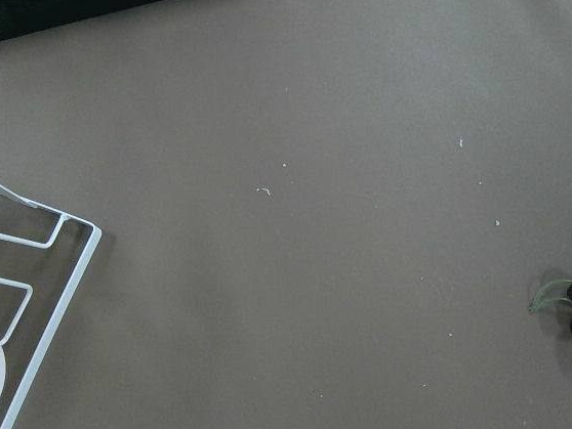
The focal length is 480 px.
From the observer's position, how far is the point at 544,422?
335 millimetres

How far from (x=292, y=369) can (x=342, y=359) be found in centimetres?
3.7

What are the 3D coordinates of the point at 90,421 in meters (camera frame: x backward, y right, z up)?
(-0.325, -0.134, -0.143)

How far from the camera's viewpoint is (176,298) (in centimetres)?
35.0

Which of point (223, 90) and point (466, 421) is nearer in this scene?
point (466, 421)

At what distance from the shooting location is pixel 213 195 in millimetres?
373

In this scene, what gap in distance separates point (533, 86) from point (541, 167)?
74 millimetres

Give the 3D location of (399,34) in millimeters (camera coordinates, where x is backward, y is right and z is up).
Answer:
(-419, 99, 157)

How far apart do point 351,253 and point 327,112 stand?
0.12m

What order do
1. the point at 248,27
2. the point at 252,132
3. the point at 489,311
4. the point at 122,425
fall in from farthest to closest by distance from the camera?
the point at 248,27 > the point at 252,132 > the point at 489,311 > the point at 122,425

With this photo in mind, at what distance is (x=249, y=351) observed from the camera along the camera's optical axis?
341mm

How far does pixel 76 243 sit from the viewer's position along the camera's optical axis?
0.36 metres

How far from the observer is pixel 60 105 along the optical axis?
0.39 metres

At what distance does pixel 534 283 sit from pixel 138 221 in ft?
1.01

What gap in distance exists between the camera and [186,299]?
0.35 meters

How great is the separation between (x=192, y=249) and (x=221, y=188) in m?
0.05

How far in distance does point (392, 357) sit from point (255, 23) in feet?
0.98

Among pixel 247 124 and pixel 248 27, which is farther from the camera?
pixel 248 27

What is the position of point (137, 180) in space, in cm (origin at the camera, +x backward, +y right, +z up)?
(-37.4, -11.5, 2.6)

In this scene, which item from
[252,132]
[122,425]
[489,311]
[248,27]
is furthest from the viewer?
[248,27]

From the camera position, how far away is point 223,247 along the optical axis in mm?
362

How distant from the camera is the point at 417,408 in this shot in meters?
0.34

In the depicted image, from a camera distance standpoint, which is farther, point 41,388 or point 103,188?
point 103,188
